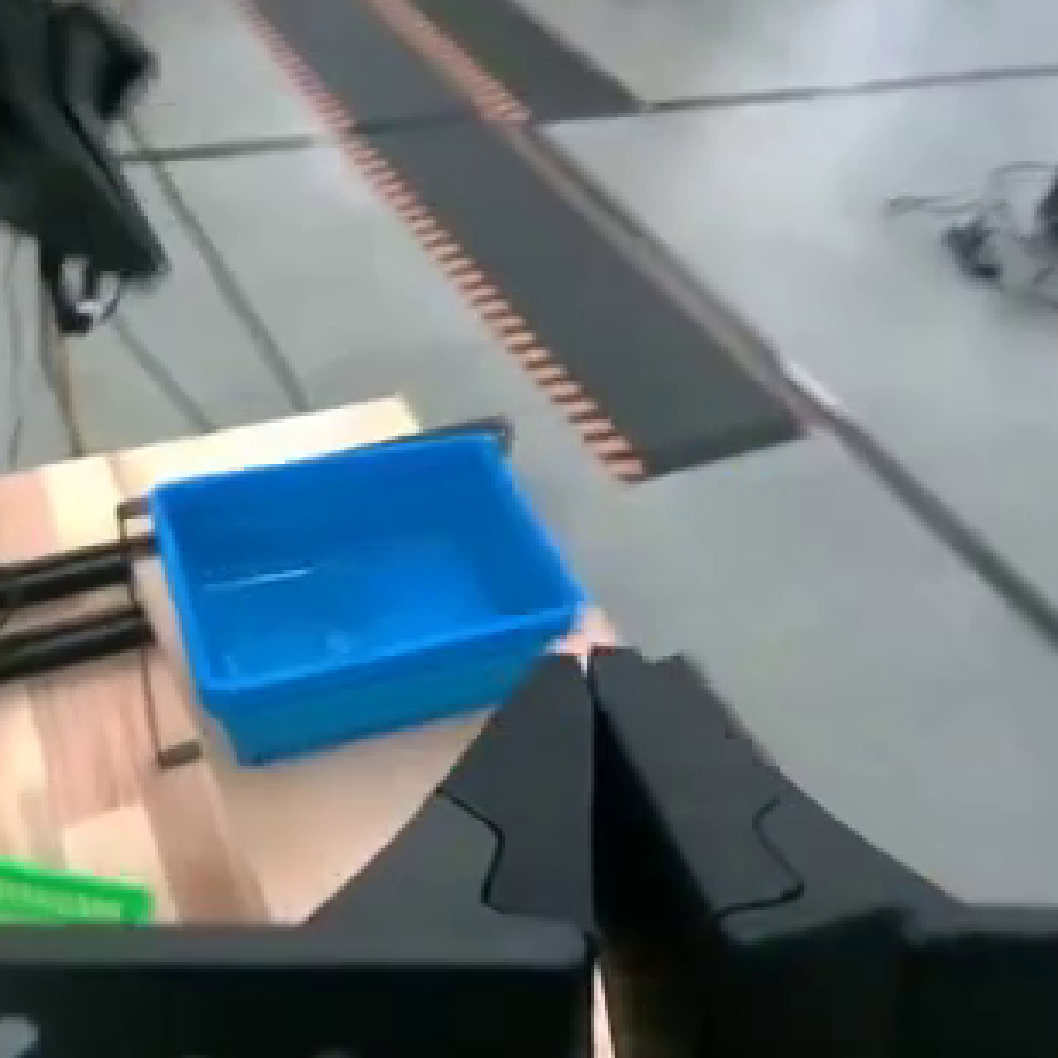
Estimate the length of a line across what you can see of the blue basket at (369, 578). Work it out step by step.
True size: about 12.7 cm
Opposite edges: (339, 454), (410, 723)
Size in the image = sqrt((410 - 339)^2 + (723 - 454)^2) = 278 px
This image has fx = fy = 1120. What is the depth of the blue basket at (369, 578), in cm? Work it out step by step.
Distance = focal length * true size / size in the image = 1120 * 12.7 / 278 = 51.2 cm
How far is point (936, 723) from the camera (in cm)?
181.0
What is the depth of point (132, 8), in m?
3.613
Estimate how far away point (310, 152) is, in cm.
299.6
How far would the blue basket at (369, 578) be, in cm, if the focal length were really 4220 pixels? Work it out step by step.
Distance = focal length * true size / size in the image = 4220 * 12.7 / 278 = 192.8 cm
